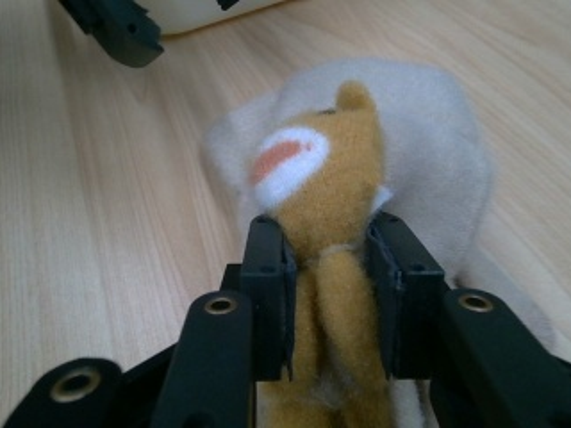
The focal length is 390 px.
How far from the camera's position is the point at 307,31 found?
254 millimetres

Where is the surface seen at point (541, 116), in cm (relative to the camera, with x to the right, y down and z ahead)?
(13.5, -5.1, 20.2)

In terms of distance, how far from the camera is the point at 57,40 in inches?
10.56

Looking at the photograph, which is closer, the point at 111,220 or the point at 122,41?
the point at 122,41

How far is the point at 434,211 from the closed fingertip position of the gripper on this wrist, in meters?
0.052

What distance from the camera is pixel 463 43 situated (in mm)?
237

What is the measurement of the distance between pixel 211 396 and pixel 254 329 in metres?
0.018

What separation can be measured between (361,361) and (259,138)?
12.6 cm

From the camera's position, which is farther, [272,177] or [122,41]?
[122,41]

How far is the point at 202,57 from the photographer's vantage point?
247mm

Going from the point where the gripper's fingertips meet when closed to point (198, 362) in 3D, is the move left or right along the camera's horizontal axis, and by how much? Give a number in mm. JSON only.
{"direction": "left", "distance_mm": 22}

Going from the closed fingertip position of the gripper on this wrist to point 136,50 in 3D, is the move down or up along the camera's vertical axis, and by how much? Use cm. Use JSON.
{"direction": "up", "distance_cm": 6.9}

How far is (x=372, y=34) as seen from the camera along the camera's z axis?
24.8 cm

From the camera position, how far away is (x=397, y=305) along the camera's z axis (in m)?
0.072

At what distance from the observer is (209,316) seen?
0.212 ft

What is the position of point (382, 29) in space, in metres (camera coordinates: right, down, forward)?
(0.063, -0.120, 0.250)

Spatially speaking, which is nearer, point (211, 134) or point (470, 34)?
point (211, 134)

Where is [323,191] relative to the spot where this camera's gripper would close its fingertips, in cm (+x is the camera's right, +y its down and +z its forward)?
(-0.1, -1.2, -2.1)

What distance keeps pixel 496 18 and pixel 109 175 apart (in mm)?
256

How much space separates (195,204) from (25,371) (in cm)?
9.5

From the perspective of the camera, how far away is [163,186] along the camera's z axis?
0.638 ft

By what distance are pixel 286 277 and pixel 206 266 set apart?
0.324ft

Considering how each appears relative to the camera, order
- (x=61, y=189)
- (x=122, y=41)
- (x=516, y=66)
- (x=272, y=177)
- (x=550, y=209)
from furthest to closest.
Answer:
(x=516, y=66) → (x=61, y=189) → (x=550, y=209) → (x=122, y=41) → (x=272, y=177)

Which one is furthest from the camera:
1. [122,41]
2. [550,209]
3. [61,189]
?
[61,189]

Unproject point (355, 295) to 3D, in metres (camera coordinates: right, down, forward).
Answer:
(0.015, 0.018, 0.084)

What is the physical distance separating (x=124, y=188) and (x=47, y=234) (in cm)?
4.1

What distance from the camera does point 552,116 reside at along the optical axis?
0.201 metres
